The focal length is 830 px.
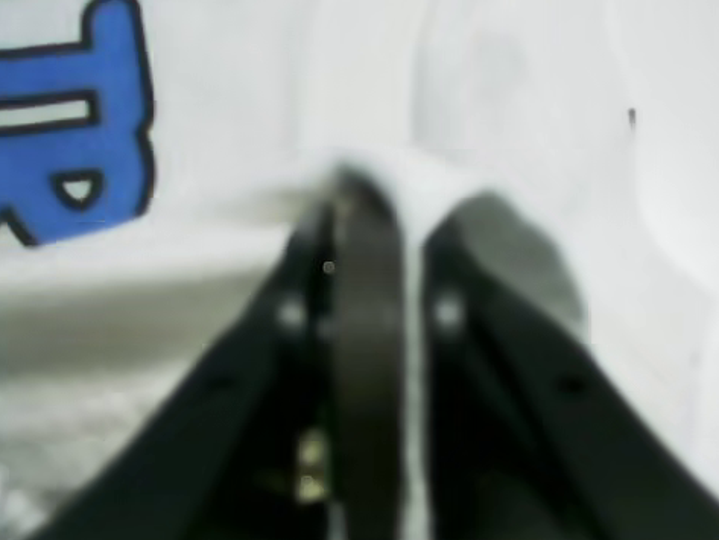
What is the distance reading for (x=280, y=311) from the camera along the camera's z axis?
0.321 feet

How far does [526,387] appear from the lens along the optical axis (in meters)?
0.08

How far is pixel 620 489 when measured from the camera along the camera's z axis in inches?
2.74

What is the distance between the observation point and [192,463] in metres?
0.08
